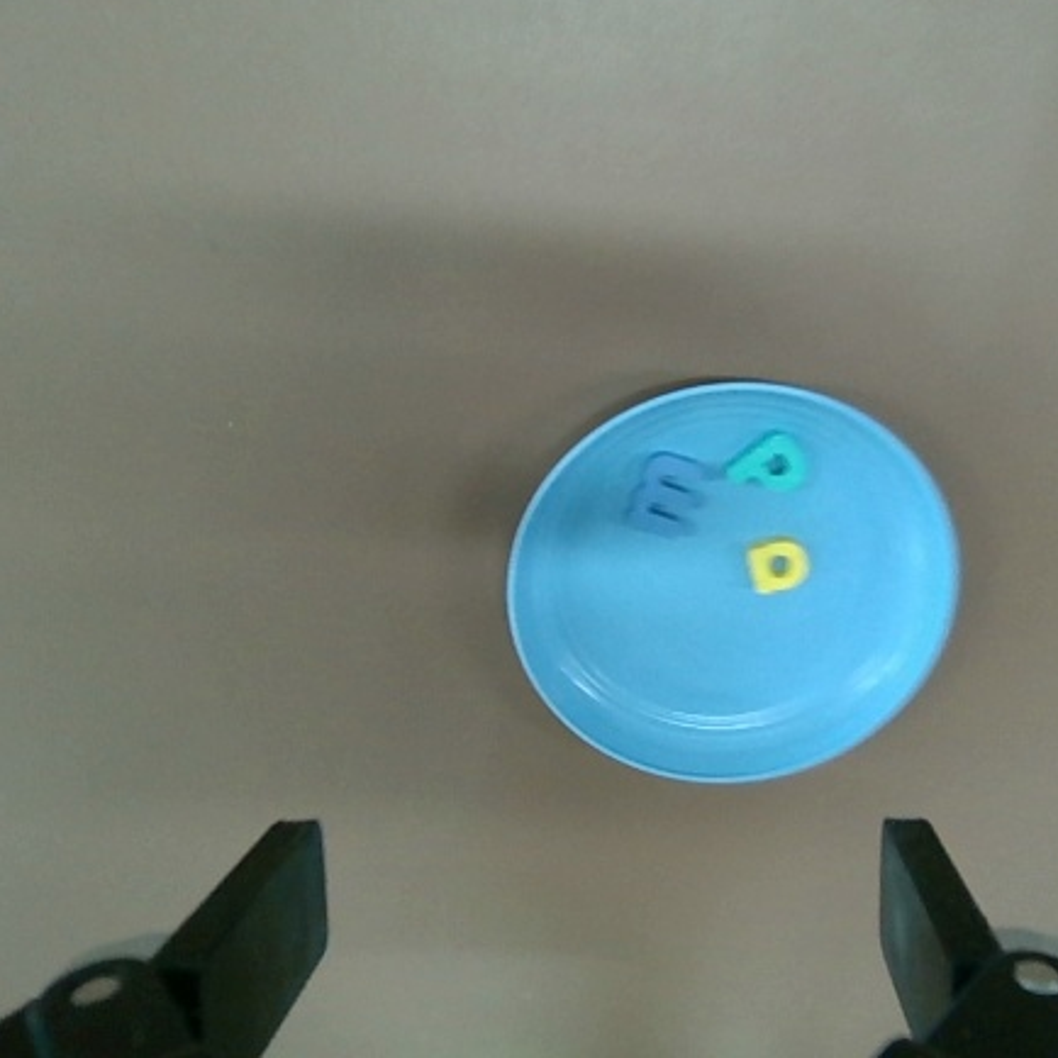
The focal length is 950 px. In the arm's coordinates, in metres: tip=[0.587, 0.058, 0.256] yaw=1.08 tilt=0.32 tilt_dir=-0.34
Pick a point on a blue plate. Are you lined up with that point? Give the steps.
Blue plate: pixel (683, 669)
Spot straight below the gripper: (609, 393)
Error right in the picture ≈ 0.030 m
Error up in the picture ≈ -0.132 m
Picture right, in the arm's axes = (cos(yaw), sin(yaw)) = (cos(1.08), sin(1.08)) = (0.471, 0.882)
Picture up, in the arm's axes = (-sin(yaw), cos(yaw)) = (-0.882, 0.471)
Move = error right * picture right + error up * picture up = 0.030 * (0.471, 0.882) + (-0.132) * (-0.882, 0.471) = (0.131, -0.036) m
Target = tip + move = (0.587, 0.058) + (0.131, -0.036) = (0.718, 0.022) m
Length of the move = sqrt(0.131^2 + (-0.036)^2) = 0.136 m
Lined up (within 0.02 m)? 0.136 >= 0.02, so no
